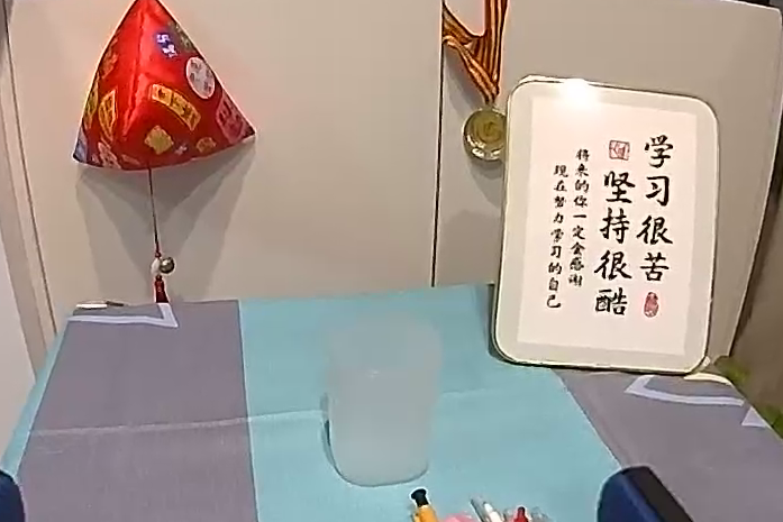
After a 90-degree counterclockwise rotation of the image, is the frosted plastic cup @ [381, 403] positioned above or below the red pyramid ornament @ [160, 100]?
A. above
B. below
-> A.
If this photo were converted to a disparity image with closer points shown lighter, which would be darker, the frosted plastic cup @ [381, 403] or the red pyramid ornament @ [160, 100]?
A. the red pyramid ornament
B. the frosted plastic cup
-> A.
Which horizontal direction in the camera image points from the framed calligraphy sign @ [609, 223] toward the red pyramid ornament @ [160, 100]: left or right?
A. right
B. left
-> B.
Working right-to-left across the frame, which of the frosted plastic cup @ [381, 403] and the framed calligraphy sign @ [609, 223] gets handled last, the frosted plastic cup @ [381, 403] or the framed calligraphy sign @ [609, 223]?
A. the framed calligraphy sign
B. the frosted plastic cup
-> B.
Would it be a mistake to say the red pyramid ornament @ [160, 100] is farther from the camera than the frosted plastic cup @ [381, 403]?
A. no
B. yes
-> A.
